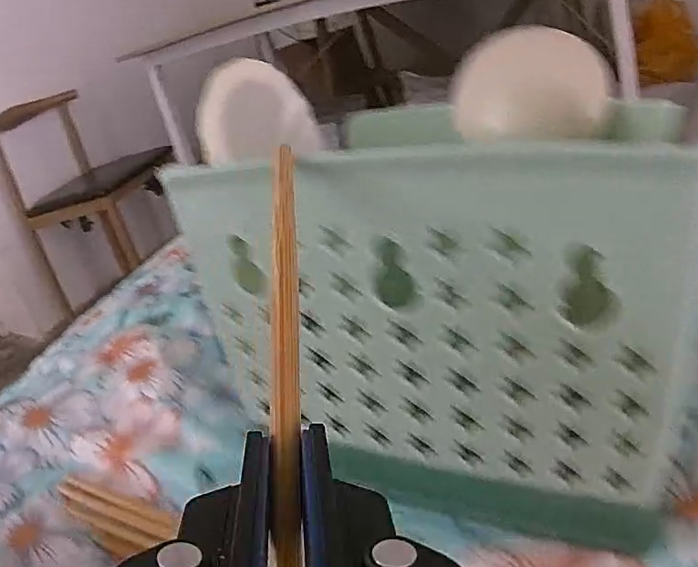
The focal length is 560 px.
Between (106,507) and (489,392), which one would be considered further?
(106,507)

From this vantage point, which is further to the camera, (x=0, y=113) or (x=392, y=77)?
(x=392, y=77)

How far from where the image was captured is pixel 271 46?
1.77 meters

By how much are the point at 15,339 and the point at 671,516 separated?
6.277ft

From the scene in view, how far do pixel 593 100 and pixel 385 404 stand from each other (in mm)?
128

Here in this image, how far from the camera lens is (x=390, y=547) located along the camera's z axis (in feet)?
0.25

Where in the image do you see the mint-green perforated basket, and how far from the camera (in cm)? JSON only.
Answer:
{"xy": [470, 338], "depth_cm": 16.7}

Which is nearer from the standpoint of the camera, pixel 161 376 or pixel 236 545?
pixel 236 545

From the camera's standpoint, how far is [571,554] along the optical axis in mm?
171

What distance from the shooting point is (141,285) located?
0.45 metres

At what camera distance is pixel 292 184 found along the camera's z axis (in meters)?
0.15

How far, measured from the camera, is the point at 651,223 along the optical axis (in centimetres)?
12.2

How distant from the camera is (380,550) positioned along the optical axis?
0.08 metres

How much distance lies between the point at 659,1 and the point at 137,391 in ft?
6.68

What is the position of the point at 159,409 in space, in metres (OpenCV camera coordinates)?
(-0.098, 0.066, 0.276)

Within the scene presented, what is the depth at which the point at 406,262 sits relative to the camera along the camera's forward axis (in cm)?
16.5

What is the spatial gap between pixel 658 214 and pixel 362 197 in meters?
0.08

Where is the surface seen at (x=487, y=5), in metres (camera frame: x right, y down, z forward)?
(0.528, -1.011, 1.828)
